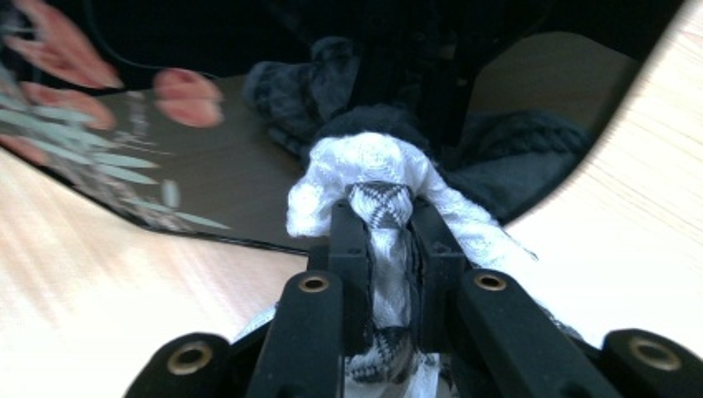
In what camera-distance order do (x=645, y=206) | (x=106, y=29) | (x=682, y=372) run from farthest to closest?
(x=645, y=206), (x=106, y=29), (x=682, y=372)

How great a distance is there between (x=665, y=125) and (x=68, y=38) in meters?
0.245

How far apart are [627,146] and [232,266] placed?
0.640ft

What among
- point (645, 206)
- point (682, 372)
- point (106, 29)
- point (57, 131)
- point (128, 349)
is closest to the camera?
point (682, 372)

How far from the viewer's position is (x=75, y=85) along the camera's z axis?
0.090 metres

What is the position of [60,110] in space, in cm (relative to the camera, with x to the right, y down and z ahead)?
(-7.9, -2.4, 9.7)

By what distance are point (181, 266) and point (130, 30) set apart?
0.100 metres

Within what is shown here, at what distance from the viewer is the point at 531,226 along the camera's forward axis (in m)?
0.159

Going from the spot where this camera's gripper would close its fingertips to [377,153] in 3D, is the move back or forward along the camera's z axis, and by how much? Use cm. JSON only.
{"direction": "back", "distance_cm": 2.3}

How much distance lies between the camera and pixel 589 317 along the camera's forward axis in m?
0.142

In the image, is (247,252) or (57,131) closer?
(57,131)

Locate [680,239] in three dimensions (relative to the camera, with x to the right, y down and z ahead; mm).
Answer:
(144, 18, 156)

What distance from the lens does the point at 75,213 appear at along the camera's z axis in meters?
0.160

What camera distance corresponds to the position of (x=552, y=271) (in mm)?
150

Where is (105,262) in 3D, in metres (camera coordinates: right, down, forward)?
(-0.103, 0.027, 0.151)

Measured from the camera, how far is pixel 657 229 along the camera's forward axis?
0.158 meters

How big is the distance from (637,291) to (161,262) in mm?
197

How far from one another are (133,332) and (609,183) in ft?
0.708

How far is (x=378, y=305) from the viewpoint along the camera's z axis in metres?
0.083

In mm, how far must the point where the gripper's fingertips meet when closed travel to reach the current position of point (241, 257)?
70

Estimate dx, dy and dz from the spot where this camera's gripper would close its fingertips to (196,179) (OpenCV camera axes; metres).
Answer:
(-0.060, -0.013, 0.008)

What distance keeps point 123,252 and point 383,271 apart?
12.5 cm

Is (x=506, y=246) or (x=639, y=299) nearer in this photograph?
(x=506, y=246)

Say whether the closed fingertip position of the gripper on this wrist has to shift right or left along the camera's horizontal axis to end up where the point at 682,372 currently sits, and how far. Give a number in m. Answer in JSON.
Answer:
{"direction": "right", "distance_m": 0.037}

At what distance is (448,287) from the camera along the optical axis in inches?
2.90

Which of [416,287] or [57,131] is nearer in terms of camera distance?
[416,287]

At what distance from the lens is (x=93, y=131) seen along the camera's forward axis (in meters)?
0.103
